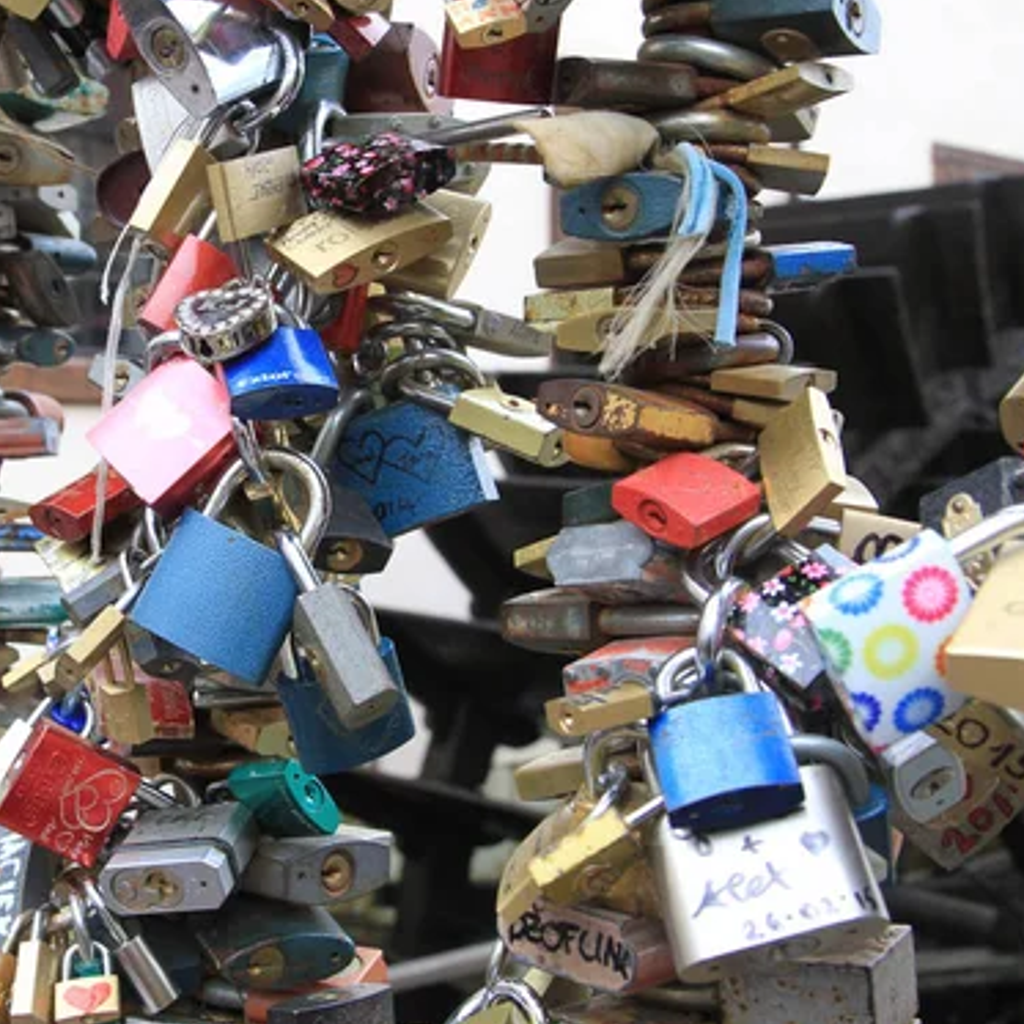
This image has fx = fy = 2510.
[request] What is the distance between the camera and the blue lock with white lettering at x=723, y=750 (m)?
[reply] 0.643m
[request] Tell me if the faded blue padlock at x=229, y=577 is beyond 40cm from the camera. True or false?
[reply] true
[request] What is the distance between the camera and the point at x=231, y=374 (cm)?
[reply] 74.2cm
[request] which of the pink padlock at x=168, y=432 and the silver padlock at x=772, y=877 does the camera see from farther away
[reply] the pink padlock
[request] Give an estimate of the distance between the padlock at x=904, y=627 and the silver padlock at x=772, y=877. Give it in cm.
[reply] 7.2cm
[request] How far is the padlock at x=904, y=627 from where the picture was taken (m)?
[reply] 0.634m
